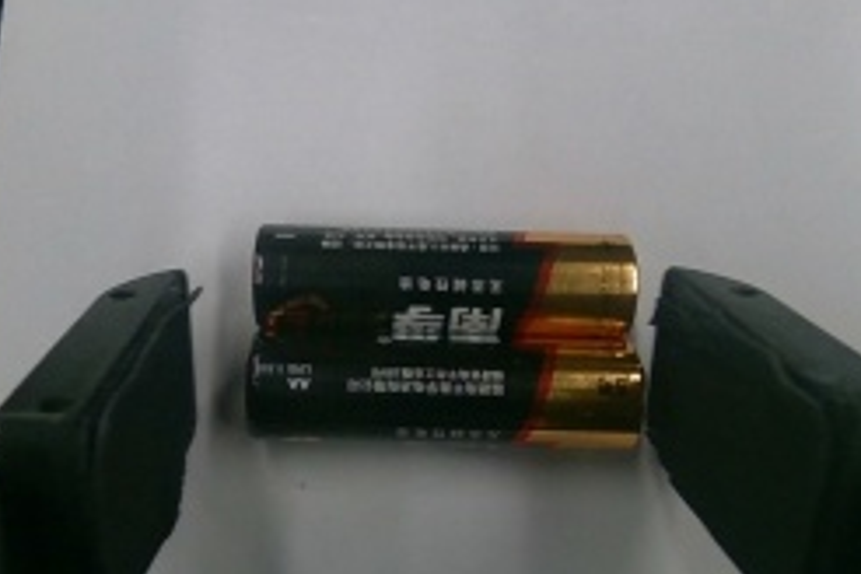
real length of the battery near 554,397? 4.8 cm
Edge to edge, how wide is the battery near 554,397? 1.1 cm
